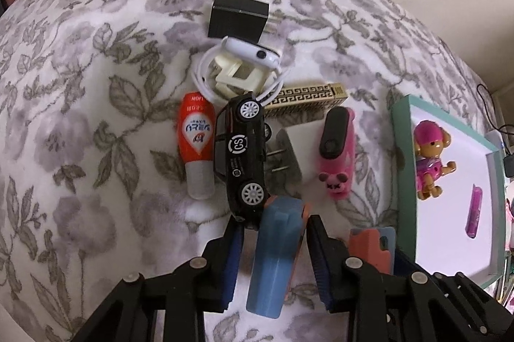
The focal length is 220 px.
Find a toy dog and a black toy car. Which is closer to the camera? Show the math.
Toy dog: at (431, 140), depth ≈ 18.0 cm
Black toy car: at (242, 133), depth ≈ 11.0 cm
Compare the depths: 11.0 < 18.0
Closer to the camera: black toy car
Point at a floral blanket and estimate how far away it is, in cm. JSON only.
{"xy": [119, 56], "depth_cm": 15.7}
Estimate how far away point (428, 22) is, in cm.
33.2
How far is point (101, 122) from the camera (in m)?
0.141
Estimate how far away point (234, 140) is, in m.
0.110
